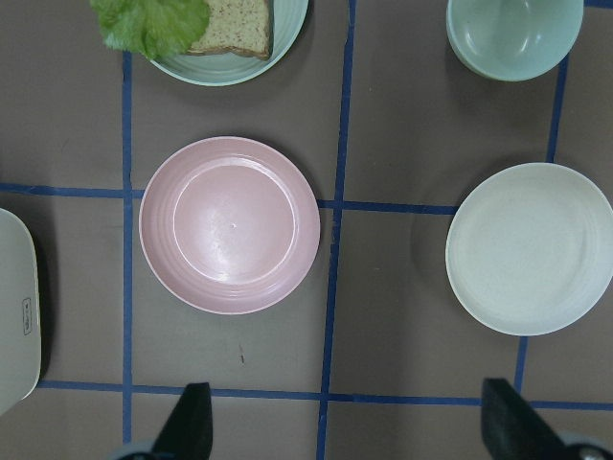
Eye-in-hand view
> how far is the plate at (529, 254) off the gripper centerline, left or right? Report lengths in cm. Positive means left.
-24.6
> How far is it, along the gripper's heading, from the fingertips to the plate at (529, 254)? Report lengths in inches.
14.6
